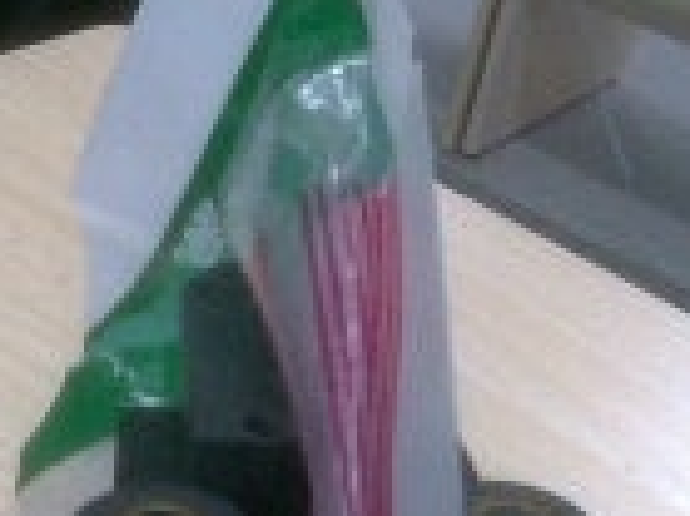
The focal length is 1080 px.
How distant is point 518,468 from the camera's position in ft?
1.368

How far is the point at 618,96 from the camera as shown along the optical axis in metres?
2.208

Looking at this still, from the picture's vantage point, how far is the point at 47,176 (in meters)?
0.513

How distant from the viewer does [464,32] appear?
2004mm

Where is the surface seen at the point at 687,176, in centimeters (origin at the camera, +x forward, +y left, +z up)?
(199.7, -58.2, 14.2)

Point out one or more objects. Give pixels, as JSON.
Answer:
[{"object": "pouch", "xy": [240, 71]}]

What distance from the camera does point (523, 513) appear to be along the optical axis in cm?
7.8

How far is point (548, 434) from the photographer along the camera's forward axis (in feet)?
1.432

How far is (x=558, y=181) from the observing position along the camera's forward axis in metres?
1.905

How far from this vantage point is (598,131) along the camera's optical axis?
2.078 meters

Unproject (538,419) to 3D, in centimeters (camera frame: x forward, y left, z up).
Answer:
(44.3, -7.4, -6.4)
